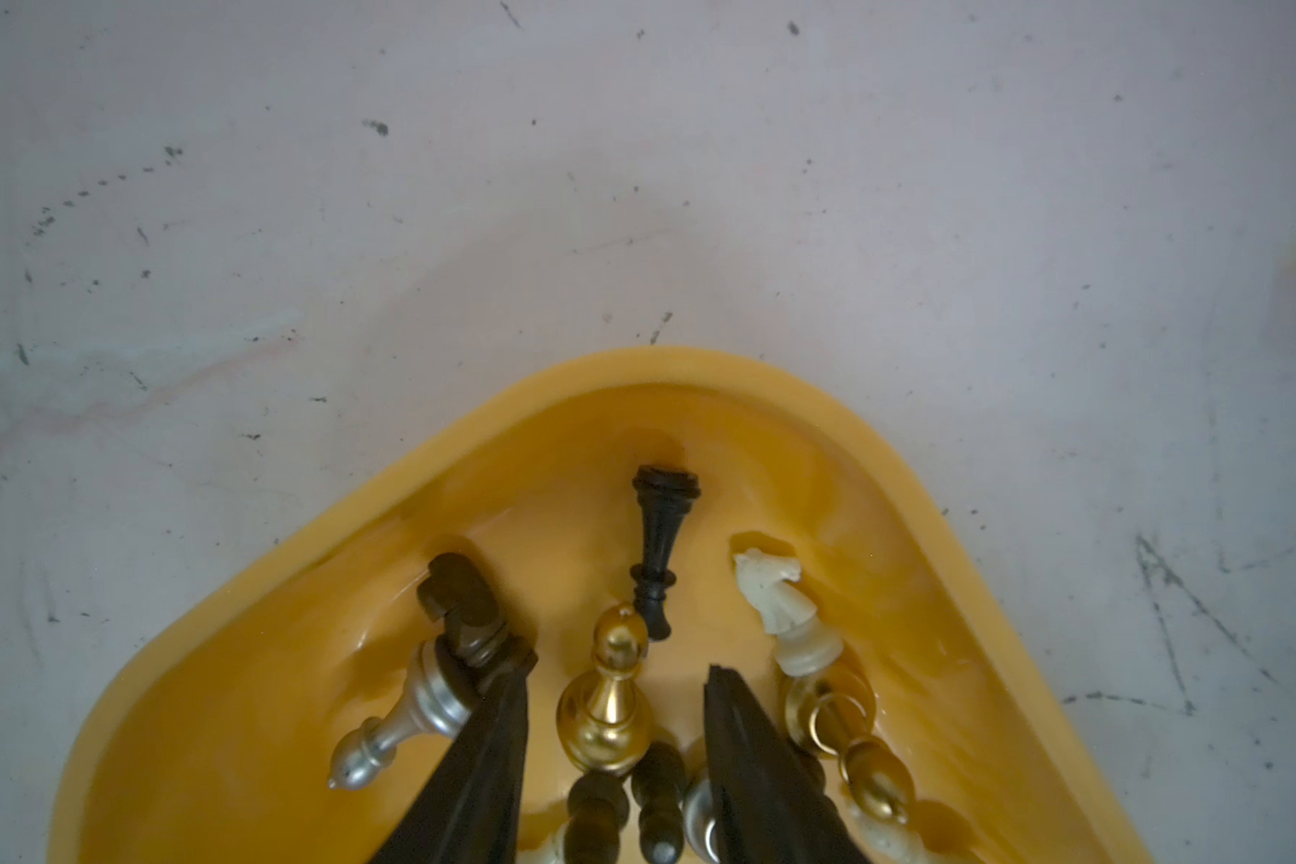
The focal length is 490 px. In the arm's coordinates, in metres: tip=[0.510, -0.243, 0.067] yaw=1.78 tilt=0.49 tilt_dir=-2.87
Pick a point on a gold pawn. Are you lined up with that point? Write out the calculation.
Gold pawn: at (605, 702)
Going straight down, the gripper lands at: (621, 634)
Gap right in the image ≈ -0.004 m
Gap up in the image ≈ -0.017 m
Image right, in the arm's axes = (cos(yaw), sin(yaw)) = (cos(1.78), sin(1.78)) = (-0.208, 0.978)
Image up, in the arm's axes = (-sin(yaw), cos(yaw)) = (-0.978, -0.208)
Move = gap right * image right + gap up * image up = -0.004 * (-0.208, 0.978) + (-0.017) * (-0.978, -0.208) = (0.017, 0.000) m
Goal = tip + move = (0.510, -0.243) + (0.017, 0.000) = (0.527, -0.243) m
Length of the move = sqrt(0.017^2 + 0.000^2) = 0.017 m
Lined up (within 0.02 m)? 0.017 < 0.02, so yes
